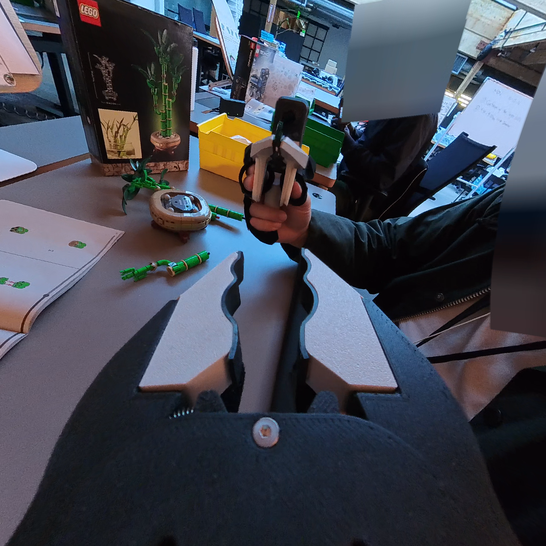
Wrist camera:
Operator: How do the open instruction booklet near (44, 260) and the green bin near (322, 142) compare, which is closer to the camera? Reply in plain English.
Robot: The open instruction booklet, I think.
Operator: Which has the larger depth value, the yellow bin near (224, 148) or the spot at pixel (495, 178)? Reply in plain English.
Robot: The spot at pixel (495, 178), I'd say.
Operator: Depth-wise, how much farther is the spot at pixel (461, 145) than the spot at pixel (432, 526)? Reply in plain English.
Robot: The gap is 1109 mm.
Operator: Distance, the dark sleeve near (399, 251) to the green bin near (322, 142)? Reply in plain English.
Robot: My estimate is 628 mm.
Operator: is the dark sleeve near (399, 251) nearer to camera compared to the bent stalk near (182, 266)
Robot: no
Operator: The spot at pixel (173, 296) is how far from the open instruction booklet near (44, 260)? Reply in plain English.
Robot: Just about 166 mm.
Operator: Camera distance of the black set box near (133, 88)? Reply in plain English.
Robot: 411 mm from the camera.
